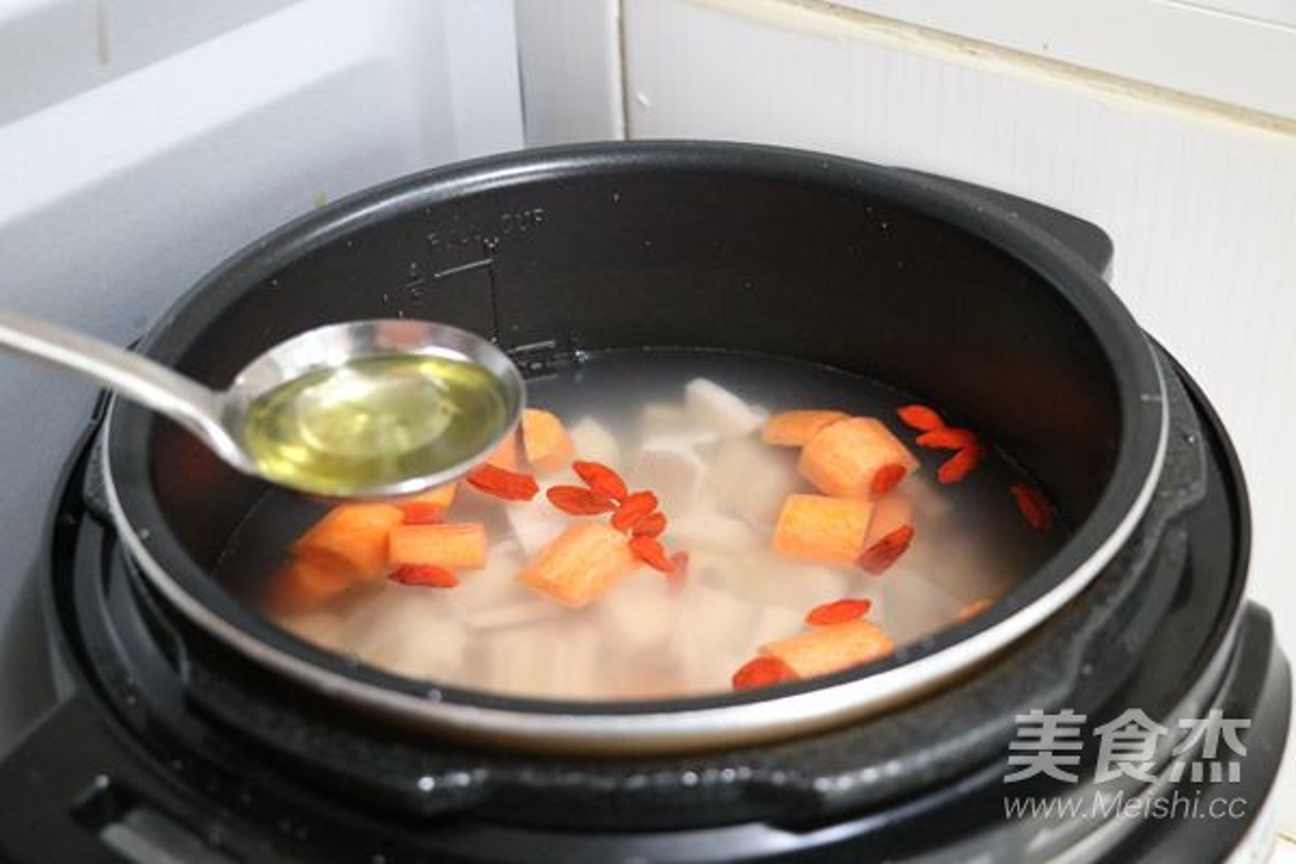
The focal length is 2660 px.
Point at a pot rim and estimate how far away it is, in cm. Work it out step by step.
Location: (683, 711)
Edges: (113, 513), (1158, 452)
Span in the image = sqrt((1158 - 113)^2 + (513 - 452)^2) = 1047 px
Physical span: about 21.5 cm
Distance = focal length * physical span / span in the image = 2660 * 21.5 / 1047 = 54.6 cm
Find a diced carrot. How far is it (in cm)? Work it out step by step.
Location: (830, 649)
Edges: (763, 655), (888, 640)
Span in the image = sqrt((888 - 763)^2 + (655 - 640)^2) = 126 px
Physical span: about 2.9 cm
Distance = focal length * physical span / span in the image = 2660 * 2.9 / 126 = 61.2 cm
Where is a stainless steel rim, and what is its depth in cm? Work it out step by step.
Location: (666, 722)
Edges: (191, 618), (1124, 541)
Span in the image = sqrt((1124 - 191)^2 + (618 - 541)^2) = 936 px
Physical span: about 18.3 cm
Distance = focal length * physical span / span in the image = 2660 * 18.3 / 936 = 52.0 cm
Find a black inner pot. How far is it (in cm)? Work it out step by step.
Location: (679, 290)
Edges: (152, 342), (1128, 316)
Span in the image = sqrt((1128 - 152)^2 + (342 - 316)^2) = 976 px
Physical span: about 25.4 cm
Distance = focal length * physical span / span in the image = 2660 * 25.4 / 976 = 69.2 cm
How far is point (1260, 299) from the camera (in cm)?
67.8
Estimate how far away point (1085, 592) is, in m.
0.556
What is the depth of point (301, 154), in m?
0.706
